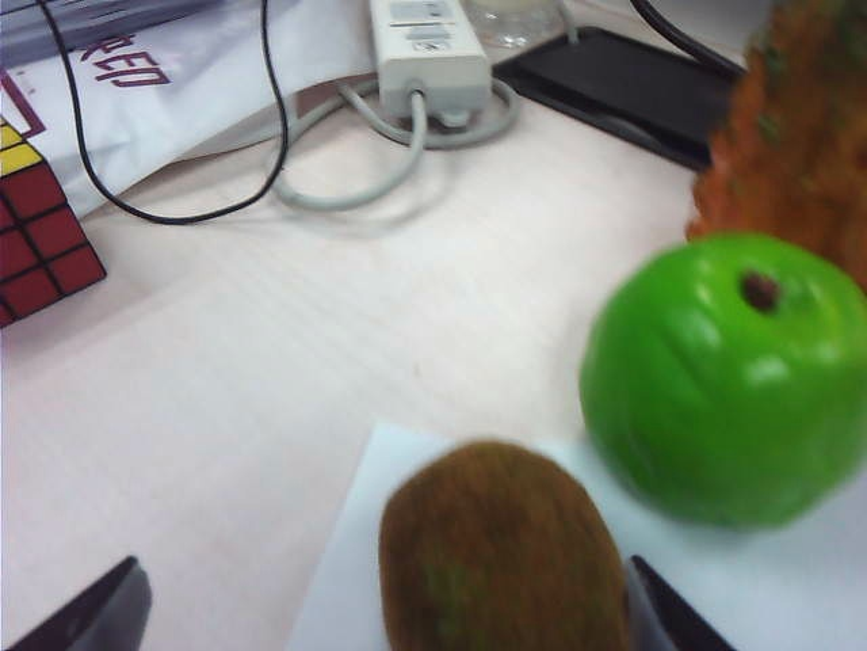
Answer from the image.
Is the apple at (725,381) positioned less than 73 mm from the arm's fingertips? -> no
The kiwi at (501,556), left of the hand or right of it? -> right
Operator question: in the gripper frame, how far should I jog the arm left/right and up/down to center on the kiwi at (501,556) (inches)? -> 0.8 right / 1.0 down
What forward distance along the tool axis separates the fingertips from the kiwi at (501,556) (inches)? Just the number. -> 0.8
